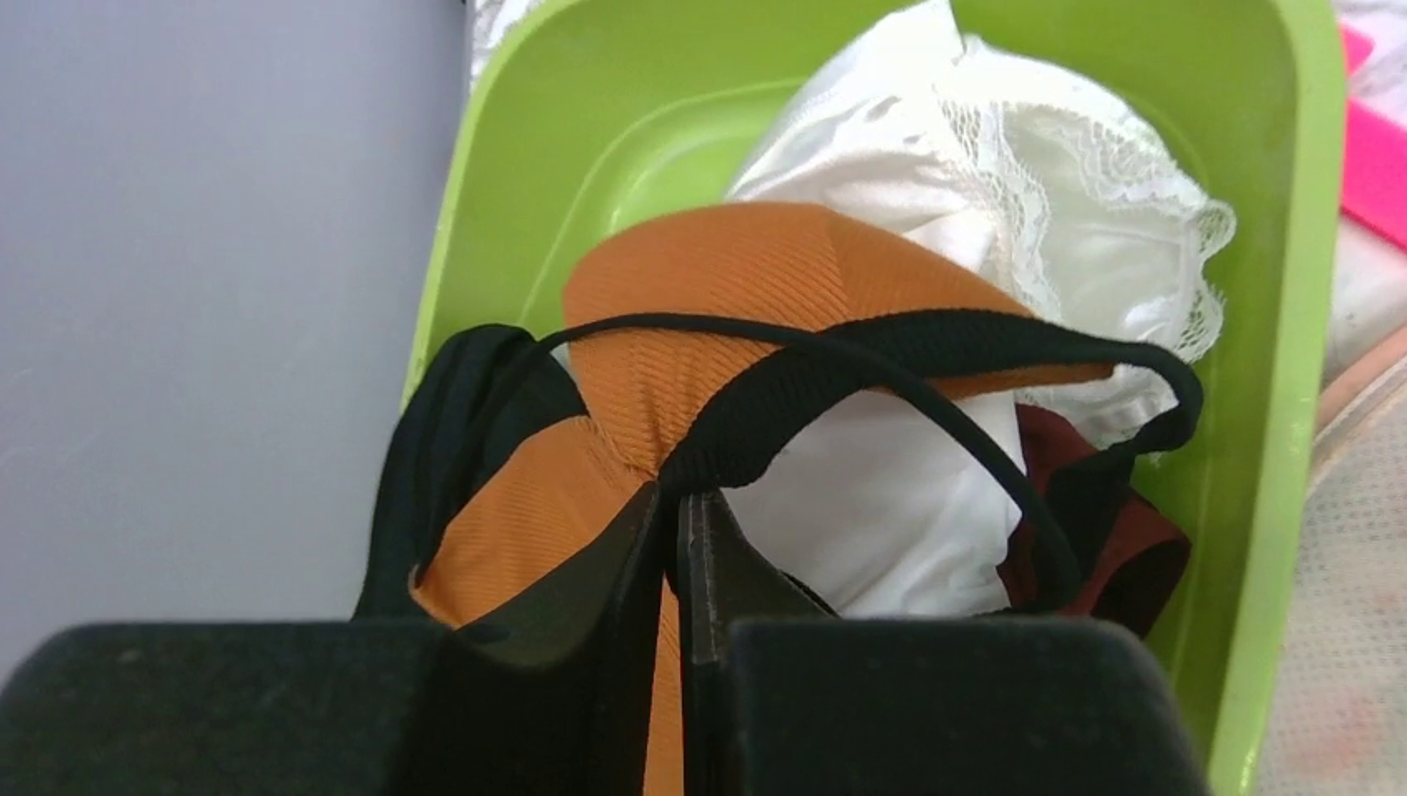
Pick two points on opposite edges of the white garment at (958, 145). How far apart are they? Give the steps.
Physical span ≈ 12.1 cm
Edge pixels: (804, 87), (1221, 246)
Span in pixels = √((1221 - 804)² + (246 - 87)²) = 446 px
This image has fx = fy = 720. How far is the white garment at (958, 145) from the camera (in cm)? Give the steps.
Distance = focal length × physical span / span in pixels = 720 × 12.1 / 446 = 19.5 cm
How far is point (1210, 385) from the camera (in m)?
0.182
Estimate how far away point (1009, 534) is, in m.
0.187
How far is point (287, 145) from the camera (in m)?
0.352
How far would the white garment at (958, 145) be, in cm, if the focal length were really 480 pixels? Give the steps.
Distance = focal length × physical span / span in pixels = 480 × 12.1 / 446 = 13.0 cm
